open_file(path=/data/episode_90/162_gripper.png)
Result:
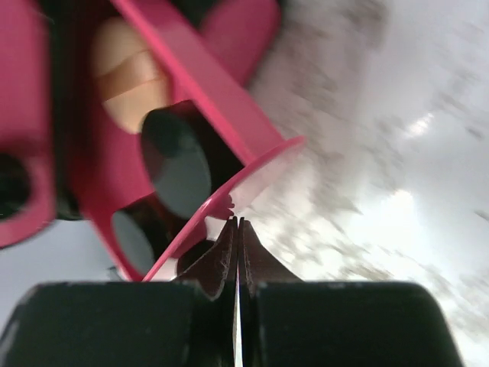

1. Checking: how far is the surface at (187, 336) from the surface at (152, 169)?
12.6 centimeters
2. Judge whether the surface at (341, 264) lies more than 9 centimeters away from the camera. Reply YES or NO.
YES
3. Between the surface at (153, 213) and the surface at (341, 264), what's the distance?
12.5 centimeters
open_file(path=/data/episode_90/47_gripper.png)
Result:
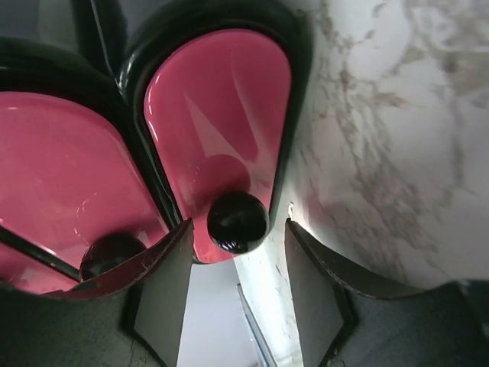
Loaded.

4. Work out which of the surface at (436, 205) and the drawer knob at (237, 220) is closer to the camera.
the surface at (436, 205)
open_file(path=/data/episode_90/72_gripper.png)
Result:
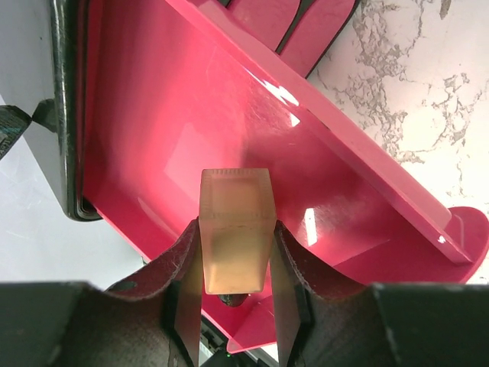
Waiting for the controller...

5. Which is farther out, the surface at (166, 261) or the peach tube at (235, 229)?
the peach tube at (235, 229)
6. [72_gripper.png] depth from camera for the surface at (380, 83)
20.5 centimeters
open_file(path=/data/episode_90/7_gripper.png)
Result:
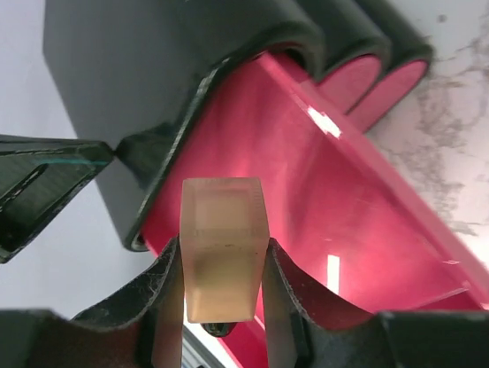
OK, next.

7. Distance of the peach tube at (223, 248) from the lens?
11.8 centimeters
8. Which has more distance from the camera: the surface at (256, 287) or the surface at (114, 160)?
the surface at (114, 160)
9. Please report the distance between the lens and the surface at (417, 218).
12.4 centimeters
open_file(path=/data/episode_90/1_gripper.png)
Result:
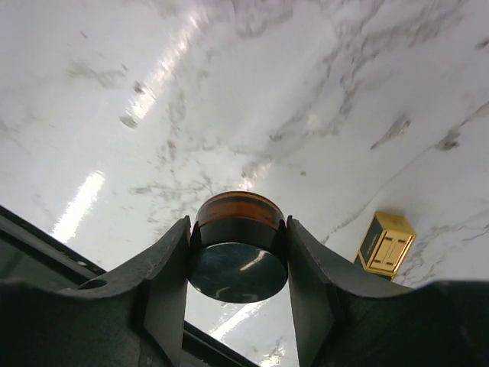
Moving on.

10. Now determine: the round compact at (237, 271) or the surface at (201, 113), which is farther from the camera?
the surface at (201, 113)
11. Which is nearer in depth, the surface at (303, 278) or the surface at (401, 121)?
the surface at (303, 278)
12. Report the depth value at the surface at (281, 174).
21.6 centimeters
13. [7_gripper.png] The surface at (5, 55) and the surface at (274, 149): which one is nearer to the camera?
the surface at (274, 149)
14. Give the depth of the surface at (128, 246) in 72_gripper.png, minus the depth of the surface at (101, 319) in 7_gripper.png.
60.3 centimeters
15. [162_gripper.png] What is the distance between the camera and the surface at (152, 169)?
15.0 centimeters
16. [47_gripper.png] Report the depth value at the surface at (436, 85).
6.1 centimeters
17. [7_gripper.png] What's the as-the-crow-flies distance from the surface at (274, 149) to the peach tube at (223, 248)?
8.1 centimeters
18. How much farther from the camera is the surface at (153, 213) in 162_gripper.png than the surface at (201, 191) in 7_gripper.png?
4.5 centimeters
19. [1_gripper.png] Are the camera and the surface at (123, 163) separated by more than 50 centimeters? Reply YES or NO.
NO
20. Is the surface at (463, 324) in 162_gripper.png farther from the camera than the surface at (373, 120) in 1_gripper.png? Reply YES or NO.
NO
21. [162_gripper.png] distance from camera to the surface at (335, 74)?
16.2 centimeters
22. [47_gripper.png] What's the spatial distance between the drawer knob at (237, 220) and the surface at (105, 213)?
5.6 centimeters
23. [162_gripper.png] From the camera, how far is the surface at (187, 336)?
3.2 centimeters
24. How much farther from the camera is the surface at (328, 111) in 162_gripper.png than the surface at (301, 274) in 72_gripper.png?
9.1 centimeters
